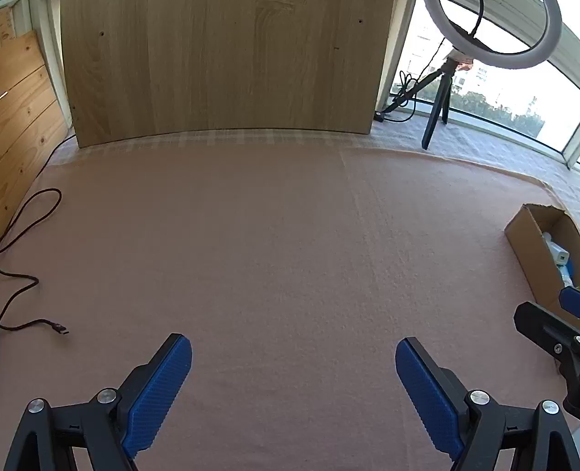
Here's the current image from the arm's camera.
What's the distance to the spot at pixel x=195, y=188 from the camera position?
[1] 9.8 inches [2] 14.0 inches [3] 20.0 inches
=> 2
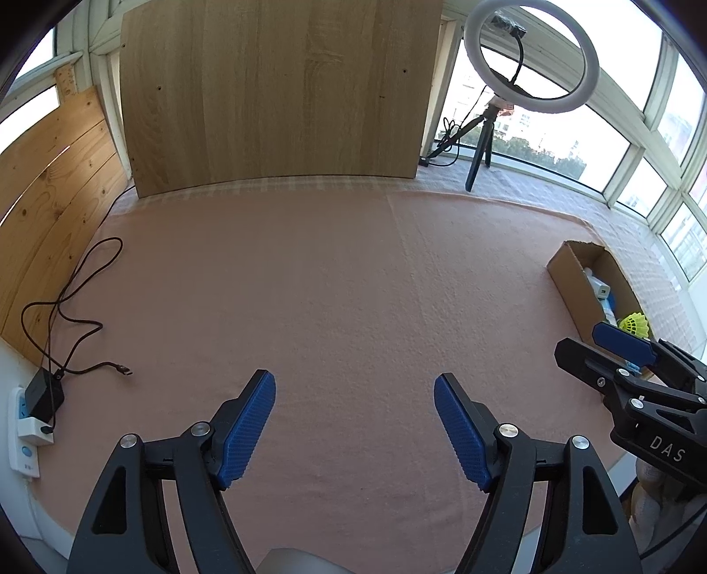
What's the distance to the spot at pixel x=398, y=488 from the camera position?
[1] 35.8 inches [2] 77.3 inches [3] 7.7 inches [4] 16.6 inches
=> 3
